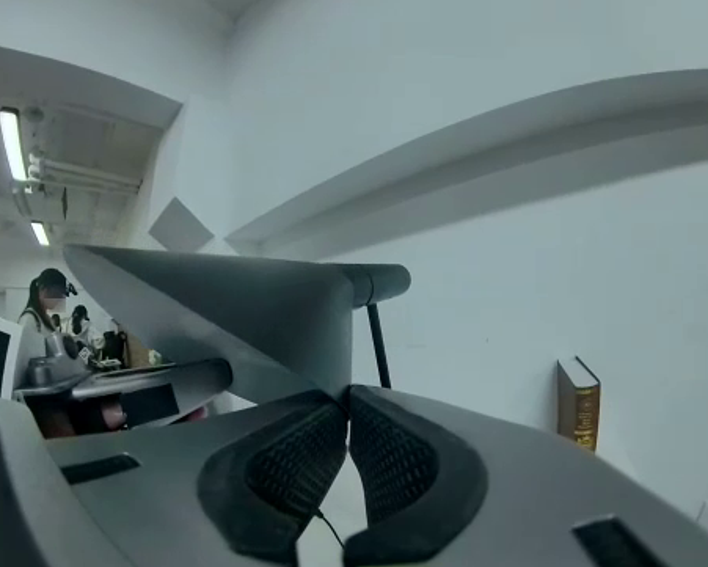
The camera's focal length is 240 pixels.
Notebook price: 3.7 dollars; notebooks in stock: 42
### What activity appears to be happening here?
Possibly using a gripper to handle a book

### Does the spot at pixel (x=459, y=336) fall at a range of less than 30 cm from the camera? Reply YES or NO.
NO

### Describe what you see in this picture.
A grey gripper with two black textured pads fills the foreground, with a thick upright book near a white wall on the right and people in the background on the left.

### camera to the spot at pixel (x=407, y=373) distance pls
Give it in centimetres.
59.6 cm

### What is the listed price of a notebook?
The notebook is priced at 3.7 dollars.

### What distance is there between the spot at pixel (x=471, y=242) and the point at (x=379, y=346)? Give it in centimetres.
39.8 cm

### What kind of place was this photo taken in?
An indoor room with white walls

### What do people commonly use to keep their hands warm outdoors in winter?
Gloves or mittens

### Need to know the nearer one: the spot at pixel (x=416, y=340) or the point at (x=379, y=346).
the point at (x=379, y=346)

